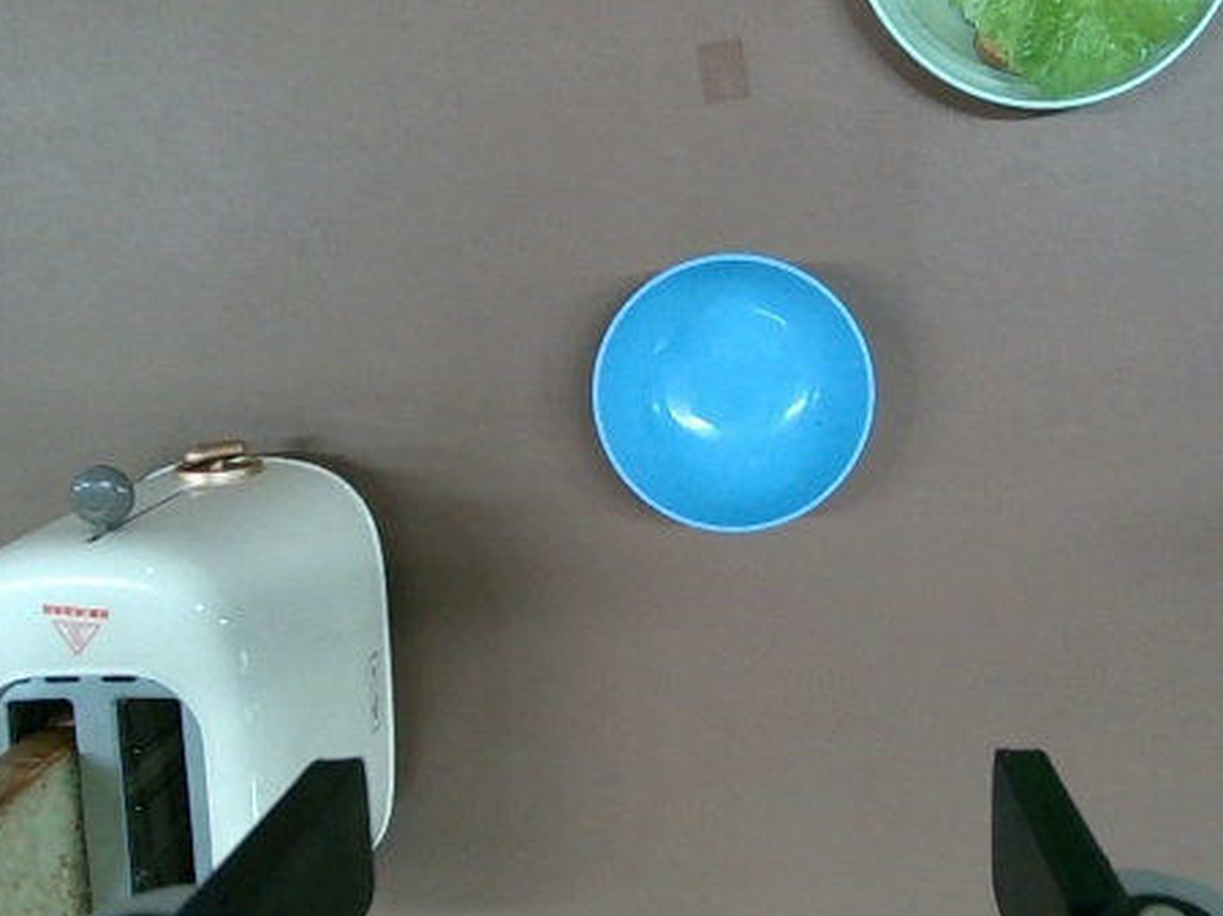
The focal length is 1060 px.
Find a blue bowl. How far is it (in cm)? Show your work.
Location: (735, 390)
Opposite edges: (593, 392), (873, 392)
Span in pixels = 873 − 593 = 280 px
Actual span ≈ 13.6 cm
Distance from the camera = focal length × actual span / span in pixels = 1060 × 13.6 / 280 = 51.5 cm
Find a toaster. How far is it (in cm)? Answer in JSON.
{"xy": [197, 621], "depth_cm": 40.8}
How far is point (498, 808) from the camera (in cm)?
58.7
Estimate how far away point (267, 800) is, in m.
0.429
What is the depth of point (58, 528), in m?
0.431
